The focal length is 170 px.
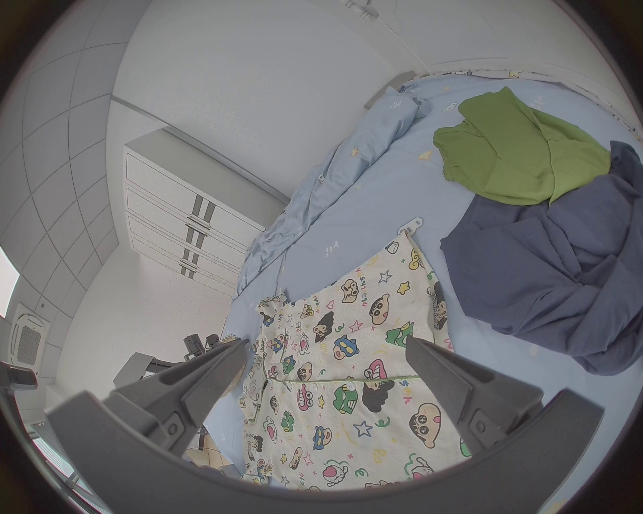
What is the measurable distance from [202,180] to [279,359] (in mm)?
1491

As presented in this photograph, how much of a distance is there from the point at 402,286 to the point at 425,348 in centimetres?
19.5

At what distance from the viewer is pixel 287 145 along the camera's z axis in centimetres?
137.7

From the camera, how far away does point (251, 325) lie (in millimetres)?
727

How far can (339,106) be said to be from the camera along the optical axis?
44.22 inches

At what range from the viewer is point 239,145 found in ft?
4.391

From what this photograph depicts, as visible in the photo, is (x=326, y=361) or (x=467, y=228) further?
(x=326, y=361)

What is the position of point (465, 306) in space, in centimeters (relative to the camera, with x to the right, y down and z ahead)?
(16.7, 5.8, 16.1)

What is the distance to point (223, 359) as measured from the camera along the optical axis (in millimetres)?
67

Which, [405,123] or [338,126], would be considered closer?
[405,123]

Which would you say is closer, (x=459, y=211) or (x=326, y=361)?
(x=459, y=211)

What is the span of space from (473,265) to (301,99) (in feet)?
5.253

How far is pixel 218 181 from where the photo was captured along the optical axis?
1.320 metres

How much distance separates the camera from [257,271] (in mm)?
989

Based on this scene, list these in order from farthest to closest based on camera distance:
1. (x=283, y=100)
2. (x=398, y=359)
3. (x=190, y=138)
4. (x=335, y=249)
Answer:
(x=190, y=138) → (x=283, y=100) → (x=335, y=249) → (x=398, y=359)

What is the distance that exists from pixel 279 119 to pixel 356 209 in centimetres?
133.4

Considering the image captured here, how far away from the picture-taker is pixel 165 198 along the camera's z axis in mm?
1168

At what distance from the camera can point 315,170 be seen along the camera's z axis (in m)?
0.790

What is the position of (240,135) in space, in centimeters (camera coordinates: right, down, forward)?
(-72.0, -108.9, 127.1)

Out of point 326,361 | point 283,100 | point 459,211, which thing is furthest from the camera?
point 283,100

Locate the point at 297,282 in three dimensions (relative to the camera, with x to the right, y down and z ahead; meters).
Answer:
(-0.074, 0.081, 0.544)

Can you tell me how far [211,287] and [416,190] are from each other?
263.7cm

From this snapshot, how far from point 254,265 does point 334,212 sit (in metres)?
0.651
